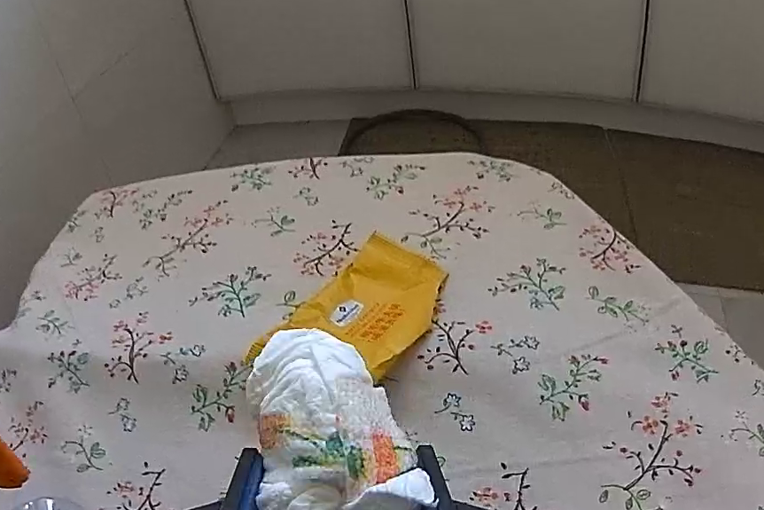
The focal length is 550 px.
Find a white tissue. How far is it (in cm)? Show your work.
Position in the image: (340, 488)
Edge pixels: (258, 493), (394, 422)
Apparent span = sqrt((394 - 258)**2 + (493 - 422)**2) = 153 px
Physical span ~ 3.0 cm
Depth = focal length * physical span / apparent span = 550 * 3.0 / 153 = 10.8 cm
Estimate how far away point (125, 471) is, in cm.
30.0
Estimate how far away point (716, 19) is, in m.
0.618
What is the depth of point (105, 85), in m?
0.697
